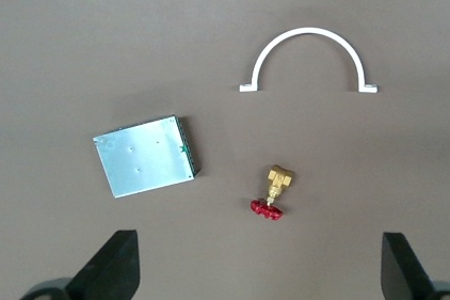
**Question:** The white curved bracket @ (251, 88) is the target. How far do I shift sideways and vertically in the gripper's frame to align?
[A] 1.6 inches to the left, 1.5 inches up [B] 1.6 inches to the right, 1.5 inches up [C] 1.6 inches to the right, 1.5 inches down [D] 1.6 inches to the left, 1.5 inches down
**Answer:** A

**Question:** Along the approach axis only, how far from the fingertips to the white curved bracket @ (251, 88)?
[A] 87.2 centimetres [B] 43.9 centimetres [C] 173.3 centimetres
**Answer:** B

